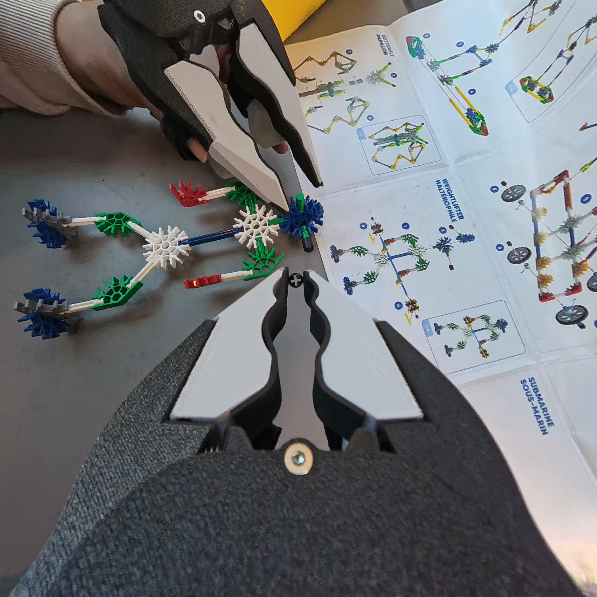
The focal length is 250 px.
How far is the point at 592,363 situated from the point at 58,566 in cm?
29.0

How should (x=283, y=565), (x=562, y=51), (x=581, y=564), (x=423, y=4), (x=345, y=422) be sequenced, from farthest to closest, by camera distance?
1. (x=423, y=4)
2. (x=562, y=51)
3. (x=581, y=564)
4. (x=345, y=422)
5. (x=283, y=565)

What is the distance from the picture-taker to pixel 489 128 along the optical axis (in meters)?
0.24

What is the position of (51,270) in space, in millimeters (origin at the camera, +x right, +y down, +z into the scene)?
(-214, -24, 217)

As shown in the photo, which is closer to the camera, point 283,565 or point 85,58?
point 283,565

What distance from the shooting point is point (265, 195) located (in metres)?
0.18

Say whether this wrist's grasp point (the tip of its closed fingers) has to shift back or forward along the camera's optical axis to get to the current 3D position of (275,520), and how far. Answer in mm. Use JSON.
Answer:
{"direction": "back", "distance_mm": 109}

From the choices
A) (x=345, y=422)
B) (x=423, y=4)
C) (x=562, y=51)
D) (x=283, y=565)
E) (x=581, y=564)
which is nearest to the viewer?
(x=283, y=565)

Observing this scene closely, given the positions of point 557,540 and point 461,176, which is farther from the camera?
point 461,176

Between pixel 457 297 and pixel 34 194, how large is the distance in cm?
39.3

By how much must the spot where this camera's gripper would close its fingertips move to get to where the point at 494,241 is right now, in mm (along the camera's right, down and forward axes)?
(173, -36, 68)

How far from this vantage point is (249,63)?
158mm

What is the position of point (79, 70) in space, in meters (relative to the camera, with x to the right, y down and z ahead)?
(-0.165, -0.173, 0.189)

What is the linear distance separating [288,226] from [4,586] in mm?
315

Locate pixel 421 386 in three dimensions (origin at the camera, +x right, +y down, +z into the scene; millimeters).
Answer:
(35, 25, 72)

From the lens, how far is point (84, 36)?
17.2 cm

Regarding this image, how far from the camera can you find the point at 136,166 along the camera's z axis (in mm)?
240

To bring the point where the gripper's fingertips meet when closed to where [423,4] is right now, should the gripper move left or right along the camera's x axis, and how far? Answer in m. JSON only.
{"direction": "right", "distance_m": 0.143}

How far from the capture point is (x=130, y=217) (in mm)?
216

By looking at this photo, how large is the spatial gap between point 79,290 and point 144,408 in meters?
0.21

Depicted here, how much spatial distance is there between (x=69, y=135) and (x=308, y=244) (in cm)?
26.7

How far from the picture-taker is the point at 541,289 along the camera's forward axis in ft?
0.68

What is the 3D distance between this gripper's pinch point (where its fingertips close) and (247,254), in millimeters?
85

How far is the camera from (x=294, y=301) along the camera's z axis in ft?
0.70

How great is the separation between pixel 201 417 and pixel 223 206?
208 mm

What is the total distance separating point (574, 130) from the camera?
0.630 ft

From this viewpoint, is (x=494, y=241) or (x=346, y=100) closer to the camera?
(x=494, y=241)
